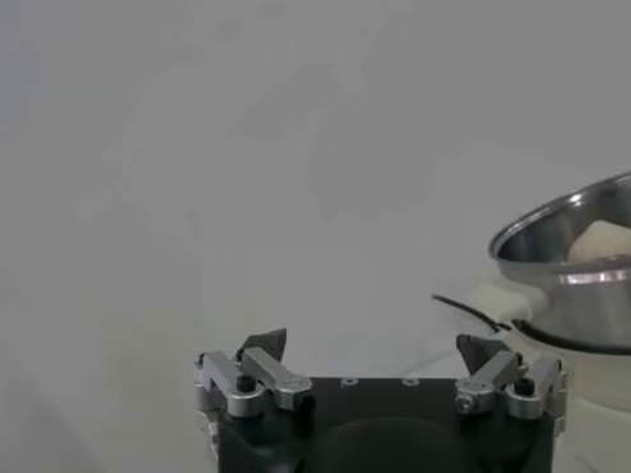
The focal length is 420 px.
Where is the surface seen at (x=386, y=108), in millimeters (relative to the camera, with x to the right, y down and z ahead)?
(118, -211, 692)

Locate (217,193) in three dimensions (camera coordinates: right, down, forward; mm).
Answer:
(-159, -71, 712)

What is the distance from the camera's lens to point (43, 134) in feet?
2.330

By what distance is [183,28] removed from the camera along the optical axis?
0.694 metres

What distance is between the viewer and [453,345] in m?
0.738

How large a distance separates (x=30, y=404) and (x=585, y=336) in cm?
83.3

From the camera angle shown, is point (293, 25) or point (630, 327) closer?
point (630, 327)

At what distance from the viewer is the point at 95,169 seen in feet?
2.339

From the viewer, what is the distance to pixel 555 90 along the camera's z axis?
2.258 ft

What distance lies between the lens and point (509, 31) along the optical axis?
26.59 inches

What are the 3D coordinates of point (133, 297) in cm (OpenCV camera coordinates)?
(-30.2, 10.2, 72.9)

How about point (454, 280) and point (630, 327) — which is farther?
point (454, 280)

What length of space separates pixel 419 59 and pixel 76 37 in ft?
1.808

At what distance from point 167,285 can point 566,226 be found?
604mm

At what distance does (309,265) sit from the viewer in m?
0.720

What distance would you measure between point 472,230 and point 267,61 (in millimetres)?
442

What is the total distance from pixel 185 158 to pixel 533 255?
1.776 ft

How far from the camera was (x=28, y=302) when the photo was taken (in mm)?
731

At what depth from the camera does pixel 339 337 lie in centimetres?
73.2

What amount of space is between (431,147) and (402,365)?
0.384 meters
